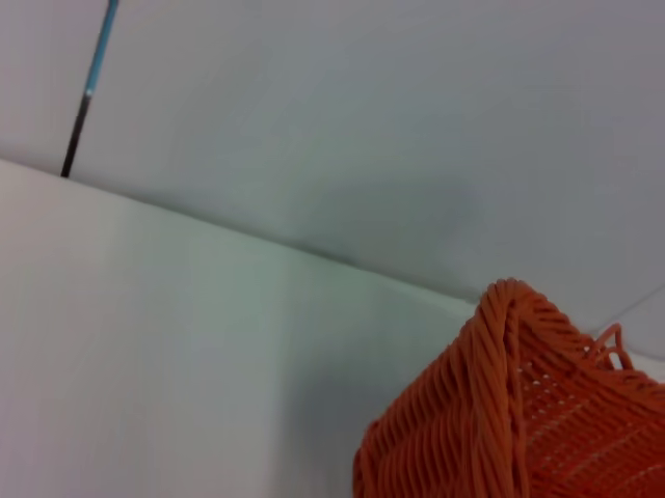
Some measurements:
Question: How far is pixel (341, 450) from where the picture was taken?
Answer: The depth is 33.3 cm.

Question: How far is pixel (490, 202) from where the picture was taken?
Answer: The depth is 37.6 cm.

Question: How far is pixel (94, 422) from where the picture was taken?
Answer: The depth is 28.9 cm.

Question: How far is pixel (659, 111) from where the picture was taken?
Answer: The depth is 32.0 cm.

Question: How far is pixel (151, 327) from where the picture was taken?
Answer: The depth is 33.1 cm.

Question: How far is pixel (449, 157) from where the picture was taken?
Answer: The depth is 35.1 cm.

